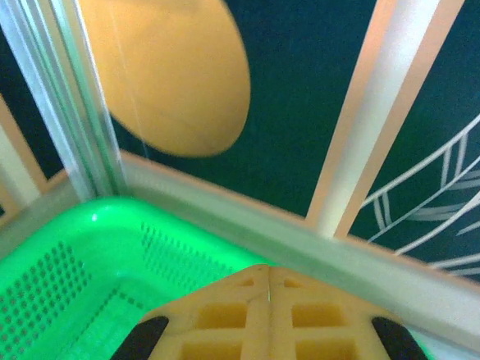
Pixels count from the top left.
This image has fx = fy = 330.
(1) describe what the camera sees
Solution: A yellow gripper in front of a green perforated plastic basket, with pale strips and a dark panel decorated with an orange rounded shape and white leaf-like lines behind it.
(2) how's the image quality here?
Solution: It's a bit soft and grainy, with fairly dim lighting.
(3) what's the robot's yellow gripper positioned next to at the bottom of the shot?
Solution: a green plastic basket
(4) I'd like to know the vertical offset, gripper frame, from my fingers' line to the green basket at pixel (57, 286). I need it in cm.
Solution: In the tool frame, the up-or-down offset from the tool line to the green basket at pixel (57, 286) is 17.1 cm down.
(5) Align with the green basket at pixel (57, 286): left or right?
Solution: Aligning the TCP with the green basket at pixel (57, 286) requires a shift to the left.
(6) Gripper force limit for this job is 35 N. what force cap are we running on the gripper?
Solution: 35 N
